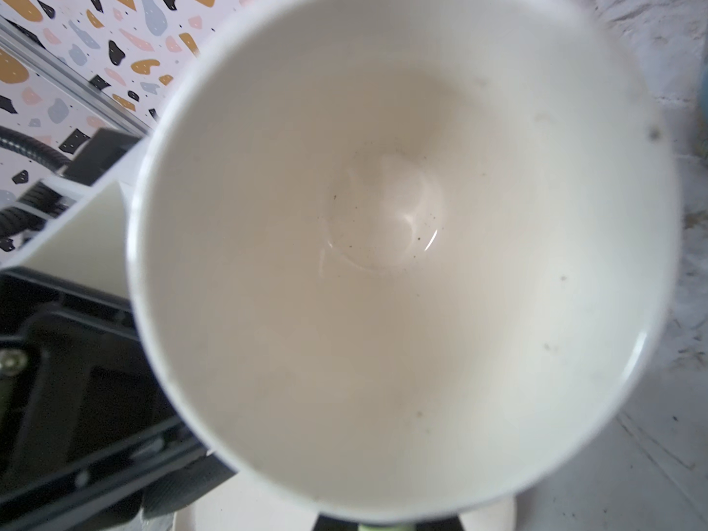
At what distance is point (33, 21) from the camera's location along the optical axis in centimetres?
61.7

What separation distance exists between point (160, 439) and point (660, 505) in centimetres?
18.0

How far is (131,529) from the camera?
325mm

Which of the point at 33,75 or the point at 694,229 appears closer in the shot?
the point at 694,229

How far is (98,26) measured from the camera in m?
0.593

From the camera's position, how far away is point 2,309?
9.0cm

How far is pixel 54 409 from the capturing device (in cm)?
8.8

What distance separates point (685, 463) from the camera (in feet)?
0.384

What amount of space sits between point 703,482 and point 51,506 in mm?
207

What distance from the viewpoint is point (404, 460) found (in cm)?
6.8

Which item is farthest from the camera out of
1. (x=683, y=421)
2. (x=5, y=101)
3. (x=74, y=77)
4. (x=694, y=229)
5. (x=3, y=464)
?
(x=74, y=77)

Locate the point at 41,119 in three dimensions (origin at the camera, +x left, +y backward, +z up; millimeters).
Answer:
(571, -672, 250)

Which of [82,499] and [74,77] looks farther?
[74,77]

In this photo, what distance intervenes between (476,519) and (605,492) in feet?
0.195

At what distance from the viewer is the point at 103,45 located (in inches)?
24.51

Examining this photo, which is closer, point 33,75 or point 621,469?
point 621,469

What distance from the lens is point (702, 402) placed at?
0.121 m

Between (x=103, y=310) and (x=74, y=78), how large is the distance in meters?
0.822

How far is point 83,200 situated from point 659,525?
24.0 centimetres

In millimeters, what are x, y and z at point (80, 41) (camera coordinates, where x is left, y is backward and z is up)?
(471, -629, 362)

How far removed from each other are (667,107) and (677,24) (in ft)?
0.228

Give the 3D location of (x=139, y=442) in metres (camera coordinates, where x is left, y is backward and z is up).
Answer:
(0.052, -0.086, -0.041)

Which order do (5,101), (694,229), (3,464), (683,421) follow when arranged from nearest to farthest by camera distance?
(3,464) → (683,421) → (694,229) → (5,101)
